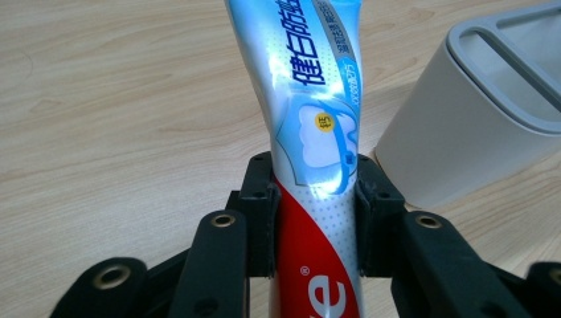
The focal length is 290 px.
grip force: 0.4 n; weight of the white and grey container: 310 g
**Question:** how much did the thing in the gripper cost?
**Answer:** can't tell from the photo

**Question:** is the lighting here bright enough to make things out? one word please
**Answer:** yes

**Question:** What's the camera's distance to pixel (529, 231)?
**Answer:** 22.7 cm or so.

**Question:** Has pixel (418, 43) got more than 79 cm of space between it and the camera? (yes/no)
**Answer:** No

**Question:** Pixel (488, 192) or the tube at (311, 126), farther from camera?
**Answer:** The more distant is pixel (488, 192).

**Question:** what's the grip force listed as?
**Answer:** the grip force is listed as 0.4 n.

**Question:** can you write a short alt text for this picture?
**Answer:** a black gripper holds a blue, white and red toothpaste tube above a light wood-grain surface.

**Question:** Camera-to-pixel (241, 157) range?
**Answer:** That's 23.0 cm.

